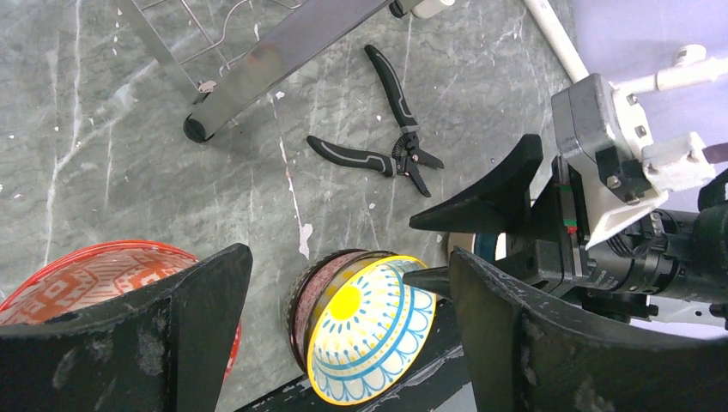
Please report the distance between the lens and the red flower-patterned ceramic bowl at pixel (107, 269). Report lengths in m. -> 0.209
How far off are the gripper fingertips from the glossy sun-pattern bowl at pixel (373, 326) in m? -> 0.197
How far across, left or right, is the red flower-patterned ceramic bowl at pixel (107, 269) from the jaws in m? Use signs: + is right. -> -0.140
